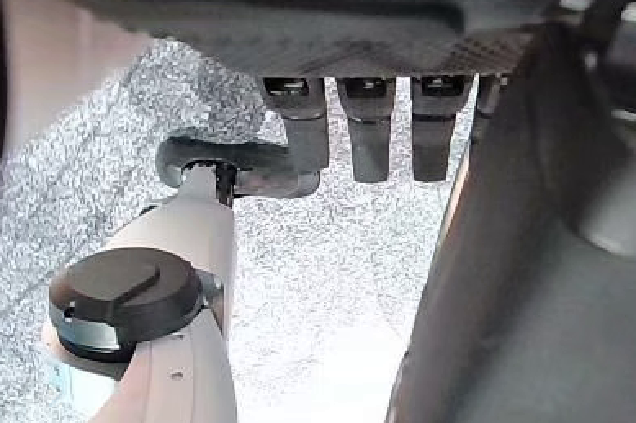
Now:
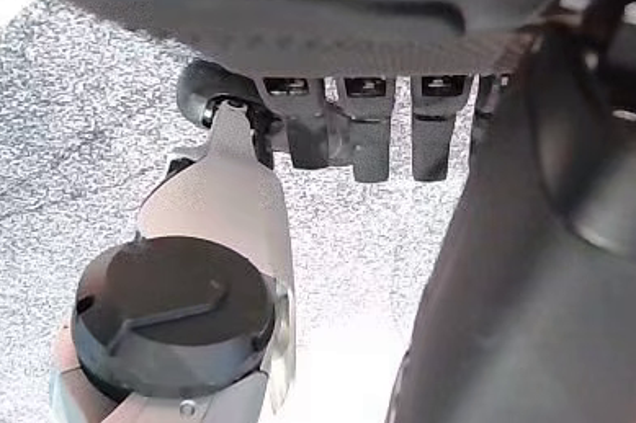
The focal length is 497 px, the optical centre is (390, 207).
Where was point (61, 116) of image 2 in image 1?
[67, 208]
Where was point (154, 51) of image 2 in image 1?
[132, 138]
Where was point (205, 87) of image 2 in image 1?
[178, 157]
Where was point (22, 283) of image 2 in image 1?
hidden
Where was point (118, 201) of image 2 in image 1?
hidden
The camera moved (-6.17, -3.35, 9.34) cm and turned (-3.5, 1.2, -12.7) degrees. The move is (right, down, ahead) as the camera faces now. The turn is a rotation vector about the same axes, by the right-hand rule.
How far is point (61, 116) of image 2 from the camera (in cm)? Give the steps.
In image 1: (67, 208)
Lens distortion: small
Corrected for the turn = (67, 208) rotated by (3.5, -1.2, 12.7) degrees = (61, 104)
Parallax in y = 104 - 116 = -12 px
Pixels from centre = 104 - 207 = -103 px
Depth = (focal length * move down - pixels from centre * move ahead) / parallax = (497 * (-3.35) - (-103) * 9.34) / (-12) = (-1664.95 - (-962.02)) / (-12) = -702.93 / (-12) = 58.6 cm
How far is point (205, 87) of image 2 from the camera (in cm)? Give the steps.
In image 1: (178, 157)
Lens distortion: small
Corrected for the turn = (178, 157) rotated by (3.5, -1.2, 12.7) degrees = (183, 78)
Parallax in x = 183 - 205 = -22 px
Pixels from centre = 183 - 390 = -207 px
Depth = (focal length * move right - pixels from centre * move ahead) / parallax = (497 * (-6.17) - (-207) * 9.34) / (-22) = (-3066.49 - (-1933.38)) / (-22) = -1133.11 / (-22) = 51.5 cm
